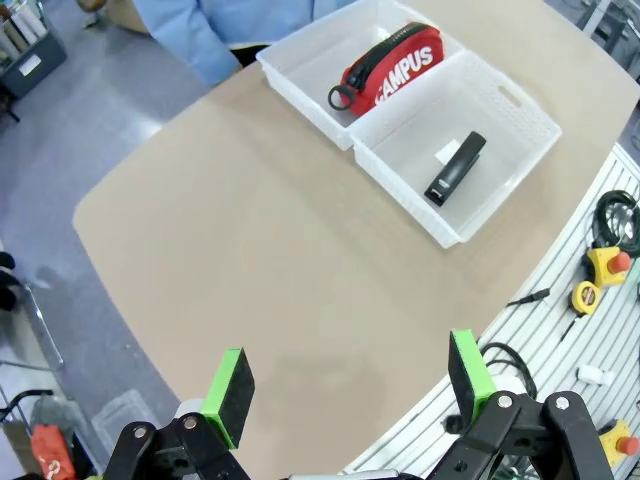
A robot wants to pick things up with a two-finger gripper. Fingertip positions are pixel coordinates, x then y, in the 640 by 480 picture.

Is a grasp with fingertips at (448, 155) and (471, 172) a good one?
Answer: Yes

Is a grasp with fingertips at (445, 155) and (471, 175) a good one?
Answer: Yes

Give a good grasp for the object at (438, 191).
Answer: [[441, 161], [467, 181]]

